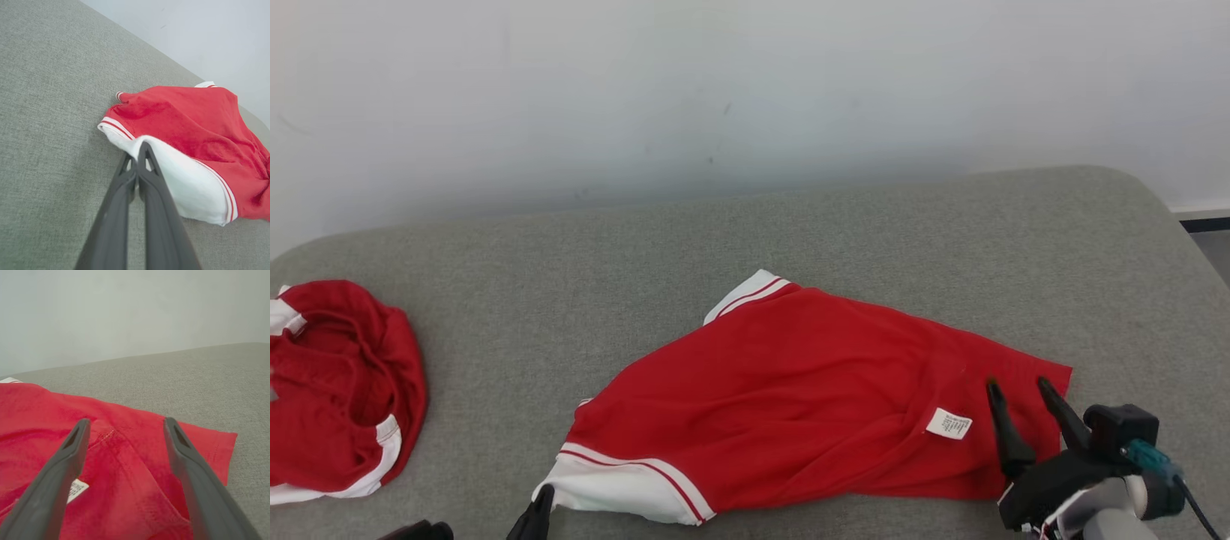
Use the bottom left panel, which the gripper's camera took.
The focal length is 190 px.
- What is the distance between the camera and the point at (84, 331)?
- approximately 53 cm
- Distance of the point at (37, 292) from the lens?
- approximately 47 cm
- Estimate how far from the lens the point at (134, 405) is.
- approximately 23 cm
- farther from camera: the point at (265, 432) or the point at (215, 382)?
- the point at (215, 382)
